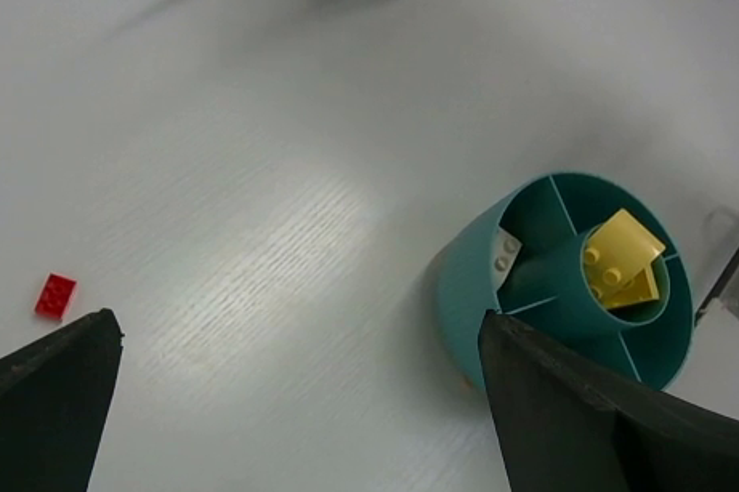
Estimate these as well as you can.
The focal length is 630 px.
Suppose a toy car drives from the red lego at pixel (56, 290) straight to the photo's left side. Does it have to cross the middle of the photo?
no
If the image is cropped to the columns between its left edge and the red lego at pixel (56, 290)'s center, is the yellow lego at pixel (624, 249)'s center inside the crop?
no
Would shifting the gripper slightly leftward, as seen by the camera, bring it nearer to the yellow lego at pixel (624, 249)?
no
